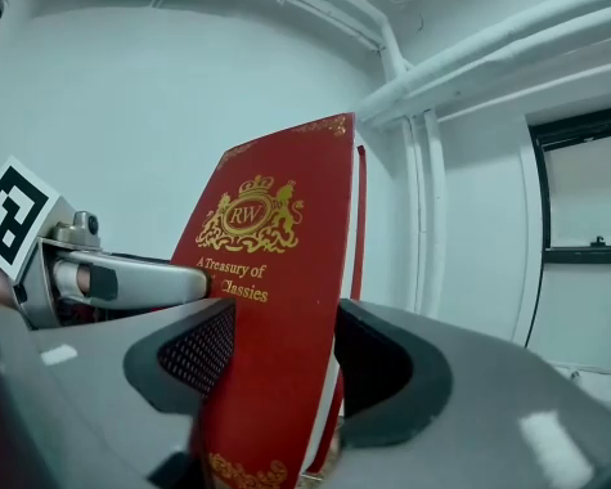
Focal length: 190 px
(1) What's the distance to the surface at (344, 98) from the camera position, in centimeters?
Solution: About 144.2 centimeters
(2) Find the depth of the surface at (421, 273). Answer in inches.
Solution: About 60.9 inches
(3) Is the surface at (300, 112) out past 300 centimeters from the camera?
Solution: Nope
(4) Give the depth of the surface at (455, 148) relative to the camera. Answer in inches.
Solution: About 51.7 inches
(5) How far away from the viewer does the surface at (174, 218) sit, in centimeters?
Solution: About 92.7 centimeters
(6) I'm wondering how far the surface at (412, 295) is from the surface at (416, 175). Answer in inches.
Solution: About 39.8 inches
